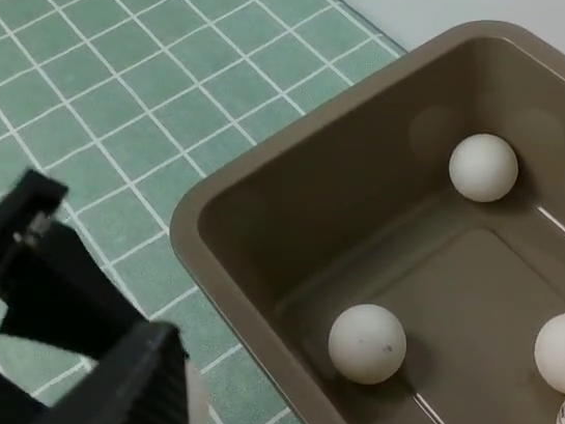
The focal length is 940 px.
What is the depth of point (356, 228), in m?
0.548
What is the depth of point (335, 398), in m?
0.488
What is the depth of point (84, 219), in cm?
58.1
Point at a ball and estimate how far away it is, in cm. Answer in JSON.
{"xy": [366, 338], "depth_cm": 47.4}
